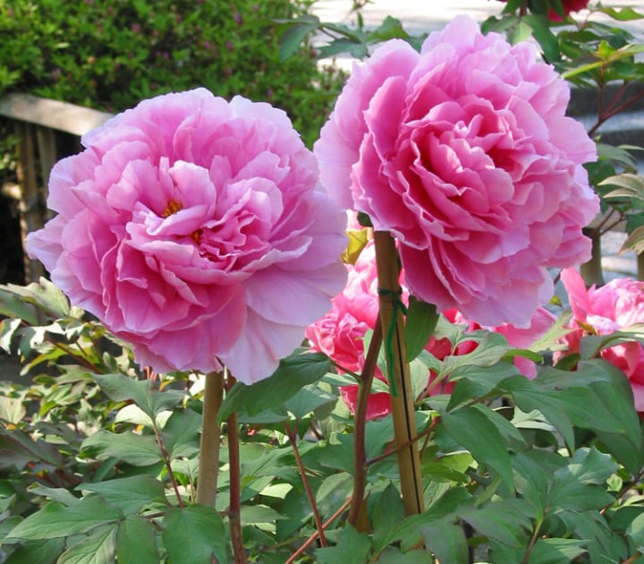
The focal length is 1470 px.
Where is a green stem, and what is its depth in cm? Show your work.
Position in the image: (362, 429)
Edges: (353, 525), (377, 323)
Apparent span = √((377 - 353)² + (525 - 323)²) = 203 px
Real span ≈ 12.6 cm
Depth = focal length × real span / apparent span = 1470 × 12.6 / 203 = 91.2 cm
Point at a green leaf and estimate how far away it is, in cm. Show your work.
Position in the image: (66, 519)
Edges: (7, 535), (119, 509)
Apparent span = √((119 - 7)² + (535 - 509)²) = 115 px
Real span ≈ 6.9 cm
Depth = focal length × real span / apparent span = 1470 × 6.9 / 115 = 88.2 cm
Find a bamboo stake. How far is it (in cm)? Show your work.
Position in the image: (398, 373)
Edges: (382, 231), (414, 513)
Apparent span = √((414 - 382)² + (513 - 231)²) = 284 px
Real span ≈ 17.7 cm
Depth = focal length × real span / apparent span = 1470 × 17.7 / 284 = 91.6 cm
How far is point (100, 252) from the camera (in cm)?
81.4
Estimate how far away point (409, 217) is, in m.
0.826
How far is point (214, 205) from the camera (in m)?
0.815
